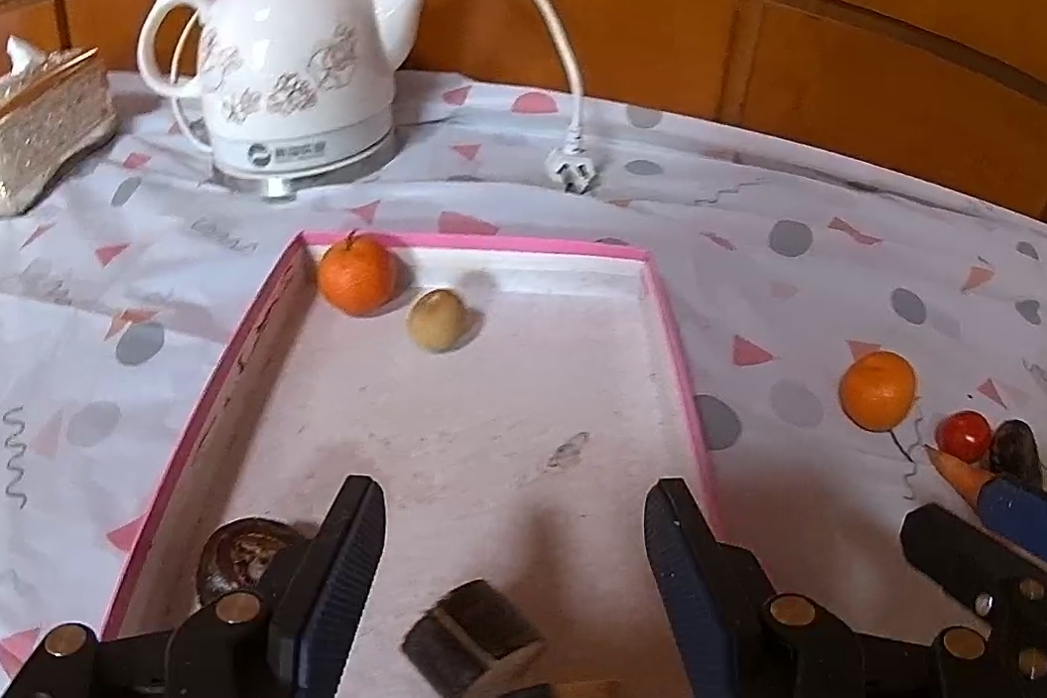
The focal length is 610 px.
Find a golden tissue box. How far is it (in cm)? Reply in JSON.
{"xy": [23, 126], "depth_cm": 37.0}
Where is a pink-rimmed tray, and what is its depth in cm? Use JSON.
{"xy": [514, 453], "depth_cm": 23.9}
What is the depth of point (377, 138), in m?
0.435
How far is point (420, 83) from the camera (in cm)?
49.7
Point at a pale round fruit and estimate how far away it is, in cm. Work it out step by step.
Position in the image: (437, 319)
Opposite edges: (416, 342), (460, 298)
Apparent size = sqrt((460 - 416)**2 + (342 - 298)**2) = 62 px
Physical size ~ 2.8 cm
Depth = focal length * physical size / apparent size = 610 * 2.8 / 62 = 27.5 cm
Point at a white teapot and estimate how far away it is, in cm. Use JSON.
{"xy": [299, 50], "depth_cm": 34.9}
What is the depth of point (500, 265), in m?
0.315
